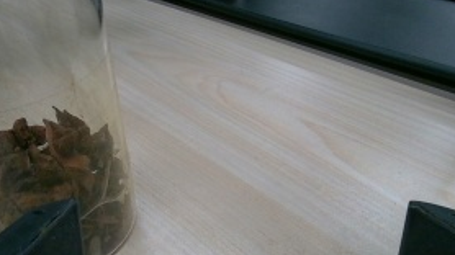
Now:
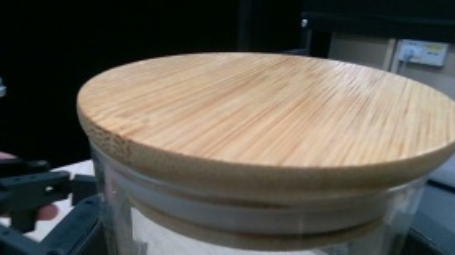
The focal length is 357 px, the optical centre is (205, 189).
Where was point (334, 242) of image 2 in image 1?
out of view
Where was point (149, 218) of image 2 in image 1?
out of view
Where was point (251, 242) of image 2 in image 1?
out of view
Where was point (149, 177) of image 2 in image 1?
out of view
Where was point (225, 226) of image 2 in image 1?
out of view
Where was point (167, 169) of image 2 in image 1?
out of view
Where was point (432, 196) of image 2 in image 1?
out of view
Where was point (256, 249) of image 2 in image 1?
out of view
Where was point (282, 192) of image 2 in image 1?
out of view
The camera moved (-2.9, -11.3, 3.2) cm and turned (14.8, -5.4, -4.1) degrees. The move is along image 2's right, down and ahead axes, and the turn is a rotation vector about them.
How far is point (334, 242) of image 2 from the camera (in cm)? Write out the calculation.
In image 1: out of view, so can't triangulate
Estimated depth ≈ 5.0 cm
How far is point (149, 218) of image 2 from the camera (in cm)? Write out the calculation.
In image 1: out of view, so can't triangulate
Estimated depth ≈ 5.3 cm
